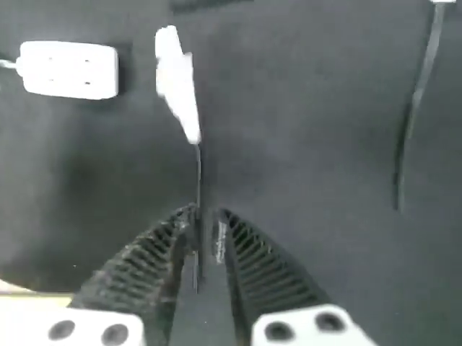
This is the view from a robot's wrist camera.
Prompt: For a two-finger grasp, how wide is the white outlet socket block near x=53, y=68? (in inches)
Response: Something like 1.2 in.

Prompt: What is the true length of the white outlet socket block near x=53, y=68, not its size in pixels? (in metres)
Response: Best guess, 0.058 m.

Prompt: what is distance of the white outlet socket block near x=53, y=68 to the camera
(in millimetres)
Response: It's about 189 mm away.

